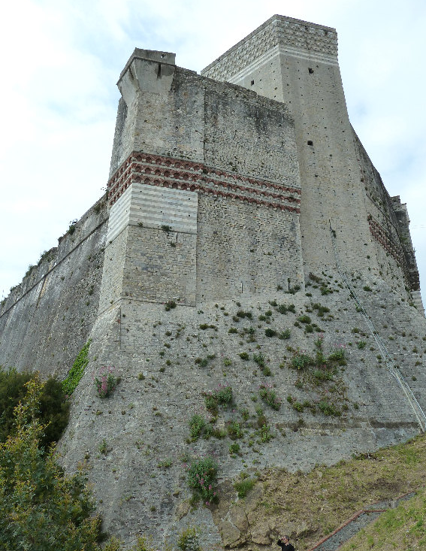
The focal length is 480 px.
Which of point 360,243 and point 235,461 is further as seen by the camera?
point 360,243

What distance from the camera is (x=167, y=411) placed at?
1258cm

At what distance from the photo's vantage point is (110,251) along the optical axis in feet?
53.6

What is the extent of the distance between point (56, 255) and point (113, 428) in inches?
601

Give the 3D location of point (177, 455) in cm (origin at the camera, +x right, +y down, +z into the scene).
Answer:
(-87, 440, 1176)

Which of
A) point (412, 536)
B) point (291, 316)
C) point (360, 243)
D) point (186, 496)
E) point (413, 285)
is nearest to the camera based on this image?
point (412, 536)

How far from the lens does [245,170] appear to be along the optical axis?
1838 centimetres

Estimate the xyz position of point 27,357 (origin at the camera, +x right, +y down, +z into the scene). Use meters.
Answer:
(-8.62, 3.80, 22.30)

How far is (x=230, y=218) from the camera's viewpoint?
56.8 ft

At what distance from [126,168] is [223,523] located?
37.8ft

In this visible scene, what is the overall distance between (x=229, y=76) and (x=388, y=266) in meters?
12.1

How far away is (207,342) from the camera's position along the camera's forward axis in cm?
1458

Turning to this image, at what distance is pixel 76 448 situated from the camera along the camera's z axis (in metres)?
11.5

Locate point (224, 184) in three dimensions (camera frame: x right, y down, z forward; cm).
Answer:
(42, -335, 1767)

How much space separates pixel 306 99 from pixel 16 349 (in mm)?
18855

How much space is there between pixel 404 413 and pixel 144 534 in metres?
8.29

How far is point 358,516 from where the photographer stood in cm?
990

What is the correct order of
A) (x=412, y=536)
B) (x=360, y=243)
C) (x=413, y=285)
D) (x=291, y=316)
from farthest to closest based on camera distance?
1. (x=413, y=285)
2. (x=360, y=243)
3. (x=291, y=316)
4. (x=412, y=536)

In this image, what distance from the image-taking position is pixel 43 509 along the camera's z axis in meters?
6.67

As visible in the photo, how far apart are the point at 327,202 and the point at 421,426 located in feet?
31.0

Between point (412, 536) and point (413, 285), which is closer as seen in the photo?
point (412, 536)

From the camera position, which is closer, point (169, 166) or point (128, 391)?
point (128, 391)

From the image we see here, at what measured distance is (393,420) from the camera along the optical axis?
14.0m
